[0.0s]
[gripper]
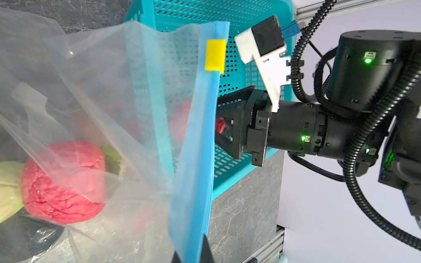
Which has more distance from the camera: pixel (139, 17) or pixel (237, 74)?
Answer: pixel (237, 74)
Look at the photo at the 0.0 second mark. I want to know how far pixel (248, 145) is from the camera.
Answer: 24.5 cm
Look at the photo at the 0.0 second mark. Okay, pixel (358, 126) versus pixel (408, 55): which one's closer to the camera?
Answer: pixel (408, 55)
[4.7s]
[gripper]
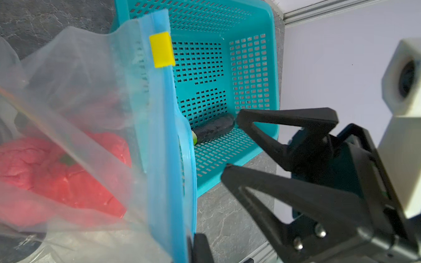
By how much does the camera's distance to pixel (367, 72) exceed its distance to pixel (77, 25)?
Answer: 41.7 cm
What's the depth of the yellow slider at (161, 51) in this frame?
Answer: 8.6 cm
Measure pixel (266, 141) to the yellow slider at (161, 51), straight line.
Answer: 14.4 cm
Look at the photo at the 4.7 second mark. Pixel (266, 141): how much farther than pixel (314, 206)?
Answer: 7.9 cm
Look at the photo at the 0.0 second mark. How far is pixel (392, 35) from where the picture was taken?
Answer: 19.8 cm
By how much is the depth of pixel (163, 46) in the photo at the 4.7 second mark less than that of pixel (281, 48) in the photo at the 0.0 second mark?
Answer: 13.9 cm
